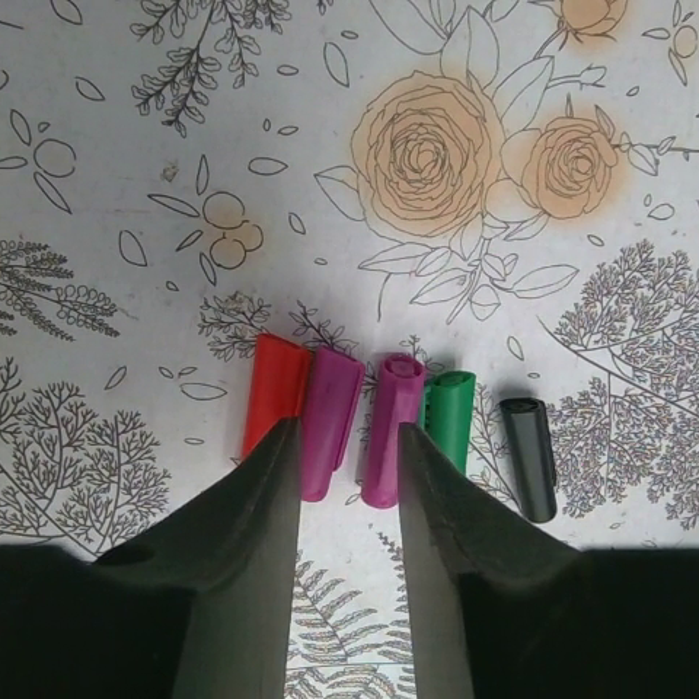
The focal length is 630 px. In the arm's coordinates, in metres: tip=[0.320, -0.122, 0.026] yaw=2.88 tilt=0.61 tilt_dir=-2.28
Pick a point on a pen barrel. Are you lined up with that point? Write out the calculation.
Pen barrel: pixel (399, 374)
Spot straight below the gripper: (343, 418)
Offset right in the image ≈ 0.016 m
Offset up in the image ≈ 0.009 m
Image right, in the arm's axes = (cos(yaw), sin(yaw)) = (cos(2.88), sin(2.88)) = (-0.966, 0.259)
Image up, in the arm's axes = (-sin(yaw), cos(yaw)) = (-0.259, -0.966)
Move = offset right · image right + offset up · image up = 0.016 · (-0.966, 0.259) + 0.009 · (-0.259, -0.966) = (-0.018, -0.005) m
Target = tip + move = (0.320, -0.122) + (-0.018, -0.005) = (0.302, -0.127) m
Length of the move = √((-0.018)² + (-0.005)²) = 0.019 m
Lined up (within 0.02 m)? 0.019 < 0.02, so yes
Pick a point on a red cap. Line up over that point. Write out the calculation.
Red cap: pixel (280, 364)
Spot straight below the gripper: (343, 418)
Offset right in the image ≈ -0.016 m
Offset up in the image ≈ 0.016 m
Image right, in the arm's axes = (cos(yaw), sin(yaw)) = (cos(2.88), sin(2.88)) = (-0.966, 0.259)
Image up, in the arm's axes = (-sin(yaw), cos(yaw)) = (-0.259, -0.966)
Move = offset right · image right + offset up · image up = -0.016 · (-0.966, 0.259) + 0.016 · (-0.259, -0.966) = (0.011, -0.020) m
Target = tip + move = (0.320, -0.122) + (0.011, -0.020) = (0.331, -0.142) m
Length of the move = √(0.011² + (-0.020)²) = 0.023 m
Lined up already (within 0.02 m)? 0.023 ≥ 0.02, so no
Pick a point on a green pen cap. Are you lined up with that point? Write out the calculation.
Green pen cap: pixel (452, 389)
Spot straight below the gripper: (343, 418)
Offset right in the image ≈ 0.030 m
Offset up in the image ≈ 0.005 m
Image right, in the arm's axes = (cos(yaw), sin(yaw)) = (cos(2.88), sin(2.88)) = (-0.966, 0.259)
Image up, in the arm's axes = (-sin(yaw), cos(yaw)) = (-0.259, -0.966)
Move = offset right · image right + offset up · image up = 0.030 · (-0.966, 0.259) + 0.005 · (-0.259, -0.966) = (-0.030, 0.003) m
Target = tip + move = (0.320, -0.122) + (-0.030, 0.003) = (0.290, -0.119) m
Length of the move = √((-0.030)² + 0.003²) = 0.030 m
Lined up (within 0.02 m)? 0.030 ≥ 0.02, so no
